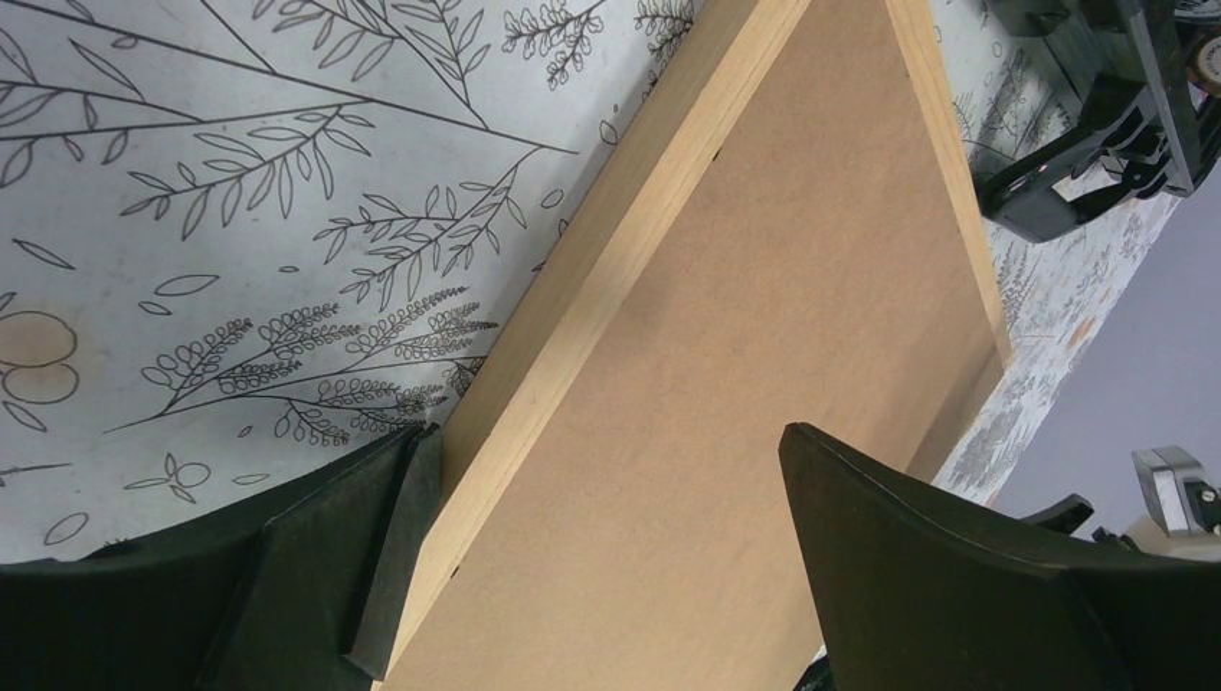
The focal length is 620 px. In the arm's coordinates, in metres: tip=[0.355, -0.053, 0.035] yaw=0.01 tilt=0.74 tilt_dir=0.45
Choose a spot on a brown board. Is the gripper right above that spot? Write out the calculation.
Brown board: at (802, 315)
Spot straight below the gripper: (567, 400)
Gap right in the image ≈ 0.102 m
Gap up in the image ≈ -0.012 m, ignoring height (the point only appears above the landing spot because of the viewpoint)
Image right, in the arm's axes = (cos(yaw), sin(yaw)) = (cos(0.01), sin(0.01)) = (1.000, 0.010)
Image up, in the arm's axes = (-sin(yaw), cos(yaw)) = (-0.010, 1.000)
Move = gap right × image right + gap up × image up = 0.102 × (1.000, 0.010) + (-0.012) × (-0.010, 1.000) = (0.102, -0.011) m
Goal = tip + move = (0.355, -0.053) + (0.102, -0.011) = (0.457, -0.064) m
Length of the move = √(0.102² + (-0.011)²) = 0.103 m
Lined up (within 0.02 m)? 0.103 ≥ 0.02, so no
